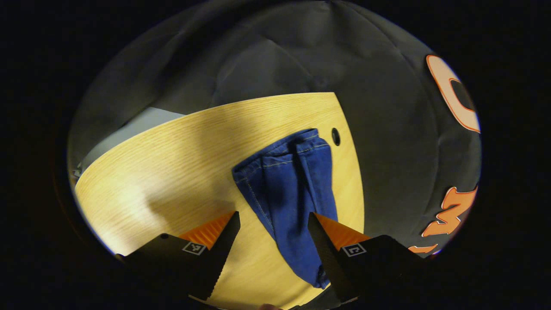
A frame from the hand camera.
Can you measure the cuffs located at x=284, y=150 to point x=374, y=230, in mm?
914 mm
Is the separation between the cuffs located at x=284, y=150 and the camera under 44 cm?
yes
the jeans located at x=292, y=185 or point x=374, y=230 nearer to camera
the jeans located at x=292, y=185
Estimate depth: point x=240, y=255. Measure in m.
0.14 m
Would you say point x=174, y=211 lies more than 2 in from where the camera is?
yes
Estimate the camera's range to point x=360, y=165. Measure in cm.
54 cm
